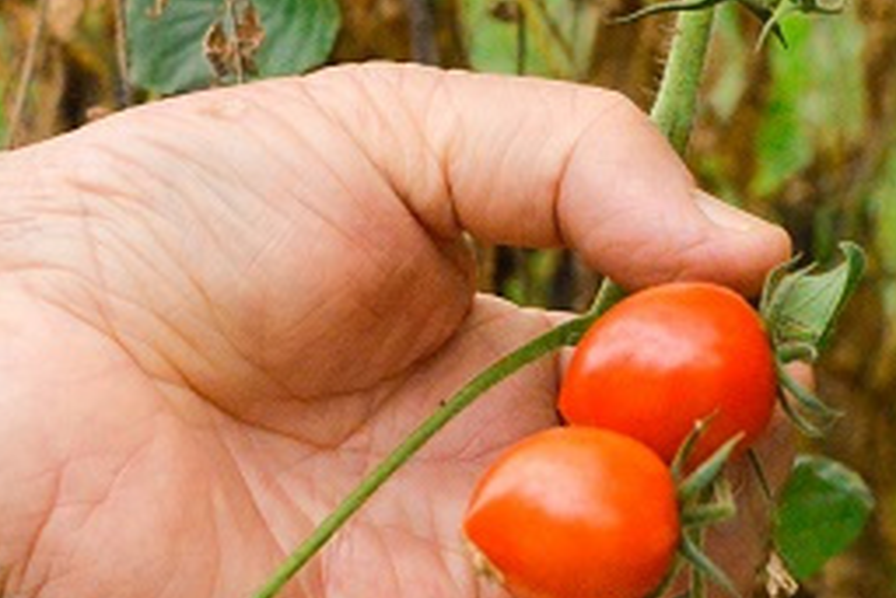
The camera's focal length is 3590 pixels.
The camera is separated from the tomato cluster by 54.1 cm.
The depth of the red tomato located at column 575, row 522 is 54.0 cm.
